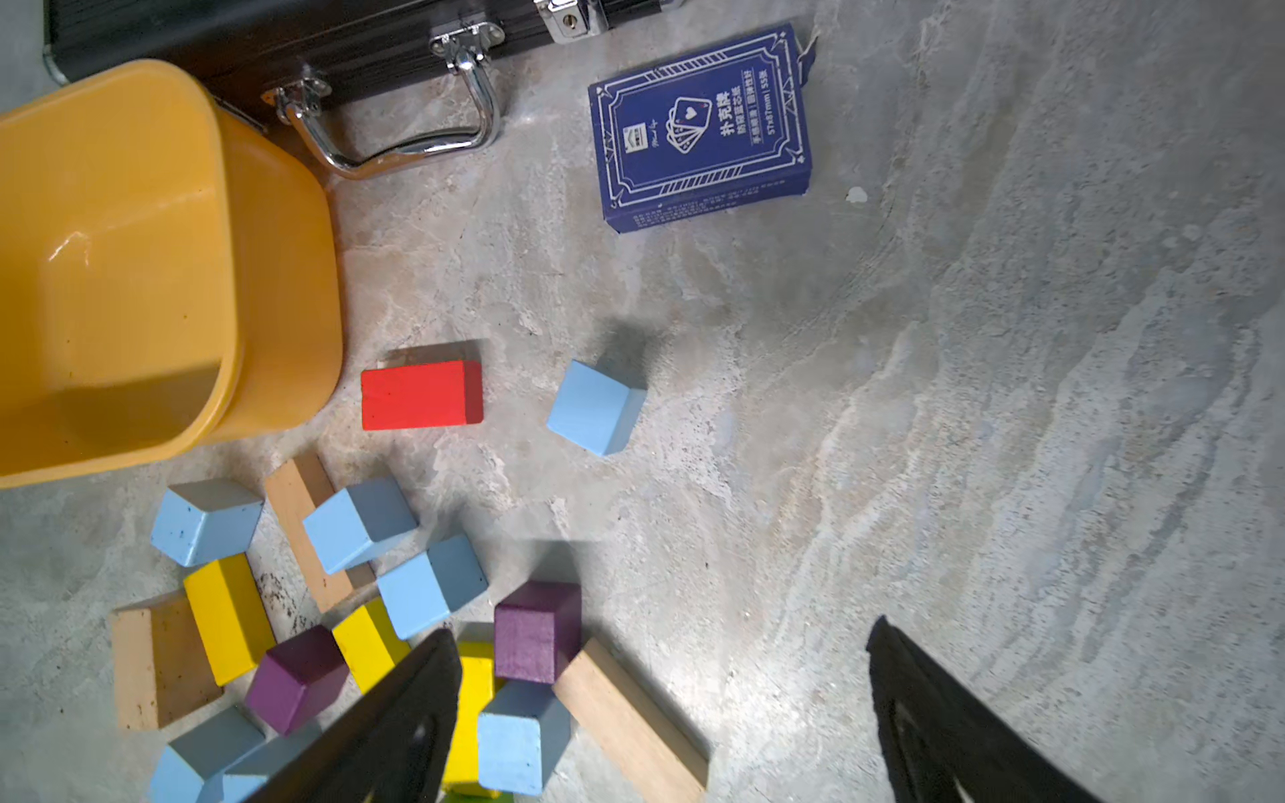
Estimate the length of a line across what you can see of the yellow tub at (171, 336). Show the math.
Physical span ≈ 15.3 cm
Edges: (170, 65), (170, 456)
Span in pixels = 456 − 65 = 391 px
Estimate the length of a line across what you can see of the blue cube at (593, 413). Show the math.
Physical span ≈ 3.0 cm
Edges: (580, 446), (609, 377)
Span in pixels = √((609 − 580)² + (446 − 377)²) = 75 px
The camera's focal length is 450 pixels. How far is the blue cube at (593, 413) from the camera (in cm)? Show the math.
Depth = focal length × physical span / span in pixels = 450 × 3.0 / 75 = 18.0 cm
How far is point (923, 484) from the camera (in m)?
0.190
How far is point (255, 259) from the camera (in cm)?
19.3
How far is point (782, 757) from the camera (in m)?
0.199
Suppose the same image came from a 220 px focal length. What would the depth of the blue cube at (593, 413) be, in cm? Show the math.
Depth = focal length × physical span / span in pixels = 220 × 3.0 / 75 = 8.8 cm
